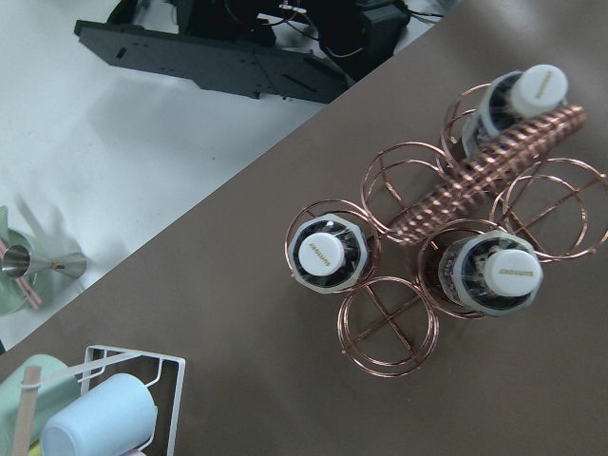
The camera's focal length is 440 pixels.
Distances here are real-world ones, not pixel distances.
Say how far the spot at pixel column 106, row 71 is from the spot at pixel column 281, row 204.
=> 43.1 centimeters
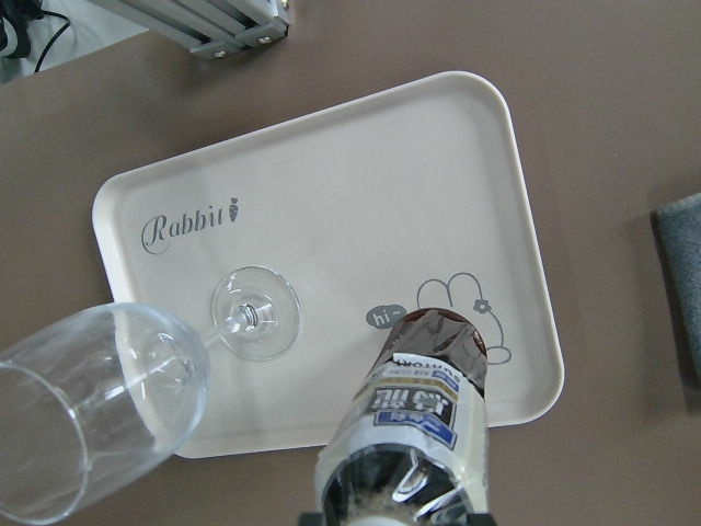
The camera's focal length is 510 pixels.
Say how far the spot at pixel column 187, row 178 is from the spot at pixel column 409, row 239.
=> 16.7 centimeters
